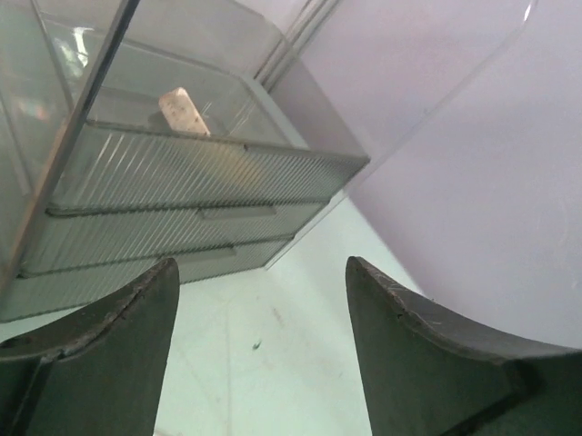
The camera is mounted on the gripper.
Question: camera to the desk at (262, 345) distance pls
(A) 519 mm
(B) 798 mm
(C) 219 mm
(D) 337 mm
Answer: D

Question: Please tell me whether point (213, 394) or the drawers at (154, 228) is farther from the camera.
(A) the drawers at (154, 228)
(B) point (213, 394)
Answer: B

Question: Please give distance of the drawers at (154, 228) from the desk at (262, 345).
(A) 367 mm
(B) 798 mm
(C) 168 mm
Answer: C

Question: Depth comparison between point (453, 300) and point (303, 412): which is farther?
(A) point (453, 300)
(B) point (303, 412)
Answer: A

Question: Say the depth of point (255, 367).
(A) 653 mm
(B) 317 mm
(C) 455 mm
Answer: B

